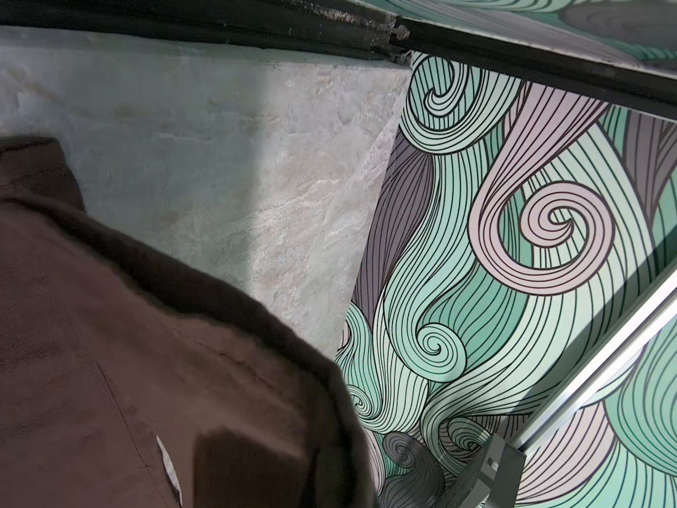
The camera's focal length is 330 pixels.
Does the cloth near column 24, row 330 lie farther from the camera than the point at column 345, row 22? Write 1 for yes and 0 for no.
0
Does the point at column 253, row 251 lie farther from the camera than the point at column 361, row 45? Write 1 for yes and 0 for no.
0
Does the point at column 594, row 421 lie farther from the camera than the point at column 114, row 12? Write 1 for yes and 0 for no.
1
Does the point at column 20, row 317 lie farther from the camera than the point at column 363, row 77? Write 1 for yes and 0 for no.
0
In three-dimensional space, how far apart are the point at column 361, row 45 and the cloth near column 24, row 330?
42.9 cm
